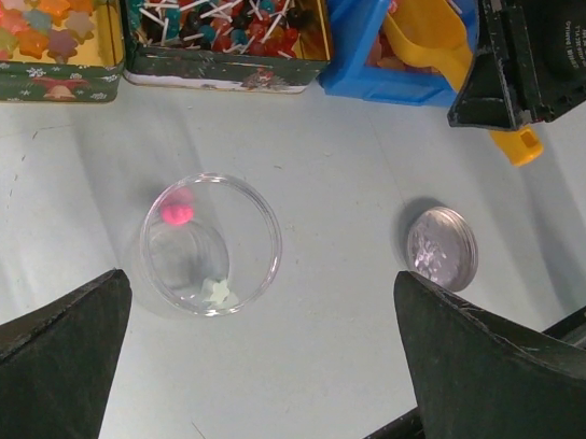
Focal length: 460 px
What depth would a depth sensor at the camera report for the spot at (x=193, y=46)? Answer in cm.
about 38.7 cm
Say which is more distant from the camera: the spot at (x=345, y=423) or the spot at (x=493, y=189).
the spot at (x=493, y=189)
From the camera, how far is the spot at (x=285, y=329)? Answer in cm.
about 37.7 cm
I'm checking: the spot at (x=408, y=423) further than 20 cm from the camera? (Y/N)
Y
Of the spot at (x=119, y=262) and the spot at (x=556, y=222), which is a longer way from the camera?
the spot at (x=556, y=222)
how far is it the spot at (x=285, y=329) to the spot at (x=556, y=222)
Answer in cm.
about 38.0 cm
